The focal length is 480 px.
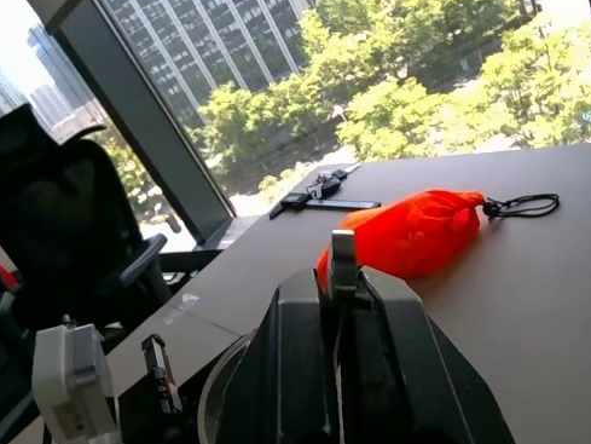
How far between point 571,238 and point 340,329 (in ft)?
1.47

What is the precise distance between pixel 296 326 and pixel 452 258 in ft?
1.52

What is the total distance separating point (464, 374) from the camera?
0.07 m

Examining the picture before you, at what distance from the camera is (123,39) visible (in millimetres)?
1603

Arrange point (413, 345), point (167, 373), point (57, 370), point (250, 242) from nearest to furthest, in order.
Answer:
point (413, 345)
point (57, 370)
point (167, 373)
point (250, 242)

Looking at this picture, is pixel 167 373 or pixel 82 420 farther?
pixel 167 373

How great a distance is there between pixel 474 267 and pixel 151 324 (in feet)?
1.63

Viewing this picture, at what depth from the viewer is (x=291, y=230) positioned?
77.5 centimetres

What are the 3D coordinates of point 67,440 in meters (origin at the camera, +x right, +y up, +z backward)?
(-0.104, -0.100, -0.210)

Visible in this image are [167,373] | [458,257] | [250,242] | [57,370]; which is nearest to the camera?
[57,370]

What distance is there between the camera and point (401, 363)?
64mm

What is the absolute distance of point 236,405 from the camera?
0.208 ft

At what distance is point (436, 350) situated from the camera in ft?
0.22

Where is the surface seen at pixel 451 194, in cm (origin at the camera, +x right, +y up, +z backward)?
(16.9, 2.9, -52.1)

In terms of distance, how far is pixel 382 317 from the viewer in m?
0.07

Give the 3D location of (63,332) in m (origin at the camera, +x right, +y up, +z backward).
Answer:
(-0.111, -0.053, -0.222)

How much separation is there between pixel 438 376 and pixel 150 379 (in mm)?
225

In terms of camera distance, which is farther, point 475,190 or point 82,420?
point 475,190

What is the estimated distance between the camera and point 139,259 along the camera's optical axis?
1053 millimetres

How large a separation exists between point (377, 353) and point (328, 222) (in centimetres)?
67.6

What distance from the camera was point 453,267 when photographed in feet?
1.62
